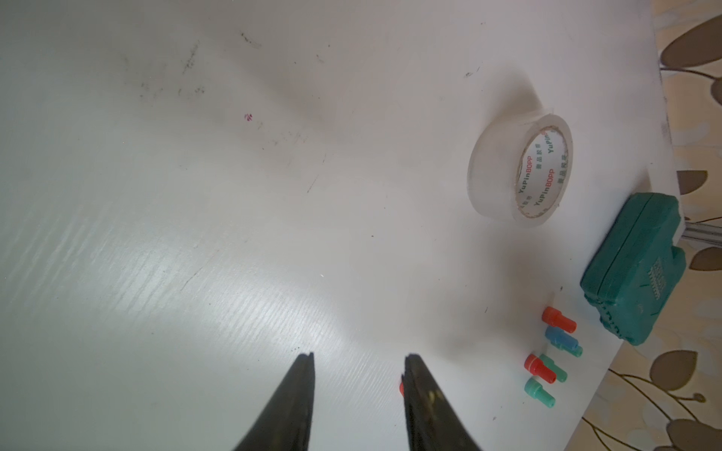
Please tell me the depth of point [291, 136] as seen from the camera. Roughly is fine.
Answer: roughly 18 cm
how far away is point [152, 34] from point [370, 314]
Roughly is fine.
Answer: roughly 24 cm
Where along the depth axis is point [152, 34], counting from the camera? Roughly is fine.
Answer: roughly 13 cm
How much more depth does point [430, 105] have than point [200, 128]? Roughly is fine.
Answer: roughly 7 cm
